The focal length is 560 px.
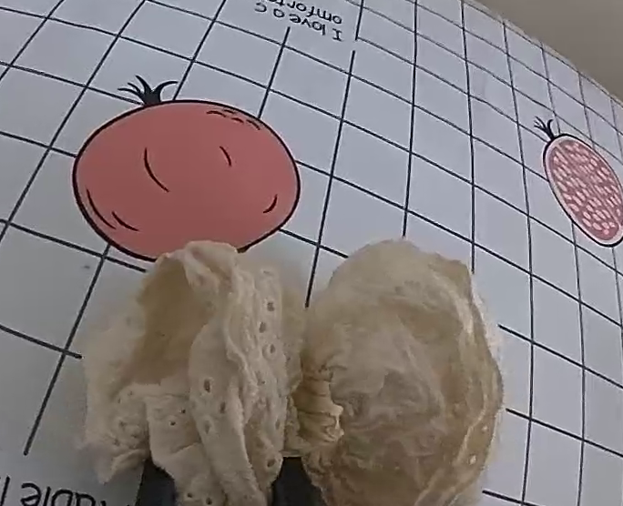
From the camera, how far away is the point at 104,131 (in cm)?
16.1

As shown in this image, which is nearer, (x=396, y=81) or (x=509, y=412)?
(x=509, y=412)

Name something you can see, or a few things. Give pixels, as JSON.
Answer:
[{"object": "cream lace scrunchie", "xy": [293, 380]}]

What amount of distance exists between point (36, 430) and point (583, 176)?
25.9 cm

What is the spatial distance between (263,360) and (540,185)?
6.95 inches

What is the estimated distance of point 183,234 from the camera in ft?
0.505

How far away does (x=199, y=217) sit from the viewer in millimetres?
158

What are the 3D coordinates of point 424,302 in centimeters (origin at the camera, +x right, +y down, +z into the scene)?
(2.5, 1.0, 12.1)

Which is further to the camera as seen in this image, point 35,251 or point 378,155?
point 378,155

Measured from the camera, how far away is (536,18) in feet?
1.239

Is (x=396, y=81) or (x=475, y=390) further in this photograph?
(x=396, y=81)

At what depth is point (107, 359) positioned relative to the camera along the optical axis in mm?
115

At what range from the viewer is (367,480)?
4.30 inches

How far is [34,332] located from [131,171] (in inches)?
2.24

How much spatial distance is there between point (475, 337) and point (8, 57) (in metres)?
0.167

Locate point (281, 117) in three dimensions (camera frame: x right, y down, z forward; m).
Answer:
(-0.009, -0.047, 0.191)

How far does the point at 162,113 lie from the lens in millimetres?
173

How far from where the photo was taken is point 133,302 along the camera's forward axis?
0.121 metres
